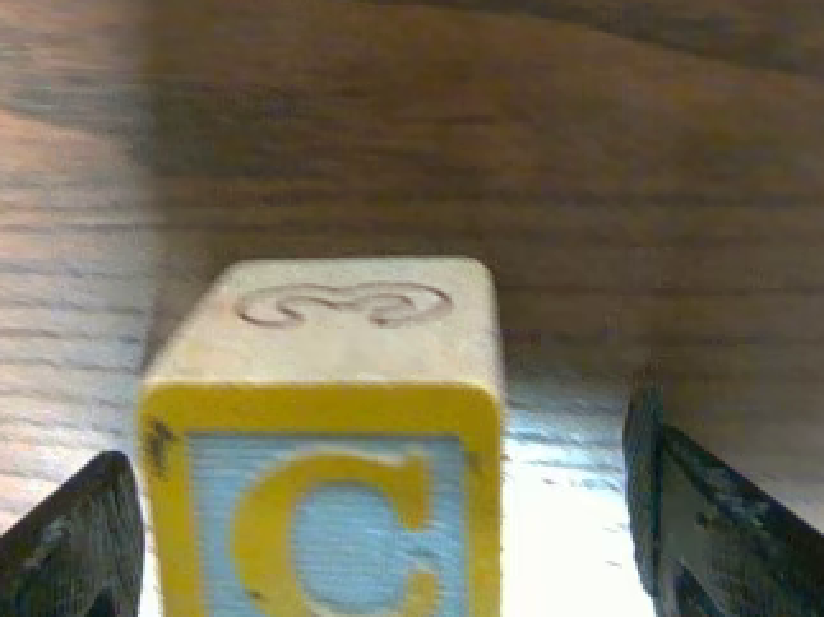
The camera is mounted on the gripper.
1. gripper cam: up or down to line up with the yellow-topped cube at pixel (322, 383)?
up
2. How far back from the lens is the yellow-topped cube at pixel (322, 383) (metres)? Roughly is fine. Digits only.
0.06
